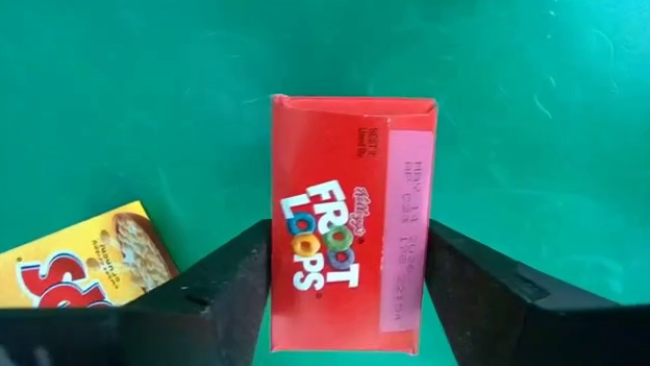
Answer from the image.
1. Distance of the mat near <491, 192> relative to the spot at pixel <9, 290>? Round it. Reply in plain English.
About 24 centimetres, straight-line.
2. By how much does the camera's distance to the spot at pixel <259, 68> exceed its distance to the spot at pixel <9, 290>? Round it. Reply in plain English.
8 centimetres farther.
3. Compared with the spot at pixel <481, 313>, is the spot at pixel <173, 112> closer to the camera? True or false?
False
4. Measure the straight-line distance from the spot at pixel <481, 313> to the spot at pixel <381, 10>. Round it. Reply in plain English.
I get 18 centimetres.
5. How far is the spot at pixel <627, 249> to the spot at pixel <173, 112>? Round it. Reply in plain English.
Estimated: 30 centimetres.
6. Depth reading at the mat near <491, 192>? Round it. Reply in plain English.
21 centimetres from the camera.
